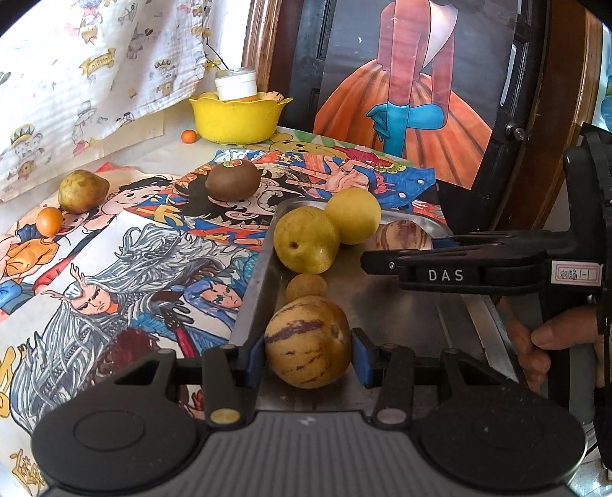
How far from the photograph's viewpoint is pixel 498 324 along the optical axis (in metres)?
0.197

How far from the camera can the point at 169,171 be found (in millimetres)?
394

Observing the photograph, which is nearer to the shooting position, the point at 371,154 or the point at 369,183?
the point at 369,183

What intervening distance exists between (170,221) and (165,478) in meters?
0.270

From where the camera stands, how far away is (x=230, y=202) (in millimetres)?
330

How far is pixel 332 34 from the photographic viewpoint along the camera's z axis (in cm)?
65.9

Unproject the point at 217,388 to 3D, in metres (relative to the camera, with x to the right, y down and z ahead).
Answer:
(-0.025, 0.034, 0.070)

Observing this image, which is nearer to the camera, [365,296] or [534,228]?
[365,296]

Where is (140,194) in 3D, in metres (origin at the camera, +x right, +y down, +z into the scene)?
(-0.222, -0.094, 0.318)

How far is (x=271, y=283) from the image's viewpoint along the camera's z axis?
21.4 centimetres

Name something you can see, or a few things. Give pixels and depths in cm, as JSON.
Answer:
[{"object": "metal tray", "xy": [406, 306], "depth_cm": 22.4}, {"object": "pear", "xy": [82, 190], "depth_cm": 24.0}, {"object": "small brown fruit", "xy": [306, 288], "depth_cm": 19.5}, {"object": "brown kiwi", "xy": [232, 180], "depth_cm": 30.2}, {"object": "framed painting", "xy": [409, 88], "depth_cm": 73.0}, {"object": "yellow bowl", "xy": [237, 117], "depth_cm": 46.5}]

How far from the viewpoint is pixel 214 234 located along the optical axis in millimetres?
263

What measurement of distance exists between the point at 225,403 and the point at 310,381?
0.230ft

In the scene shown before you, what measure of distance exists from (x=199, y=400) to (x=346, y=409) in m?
0.082

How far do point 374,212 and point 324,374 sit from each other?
7.21 inches

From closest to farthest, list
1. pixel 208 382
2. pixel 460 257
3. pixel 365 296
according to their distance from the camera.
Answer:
pixel 208 382 → pixel 460 257 → pixel 365 296

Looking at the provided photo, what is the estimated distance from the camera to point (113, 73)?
250mm

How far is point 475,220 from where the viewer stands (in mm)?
964
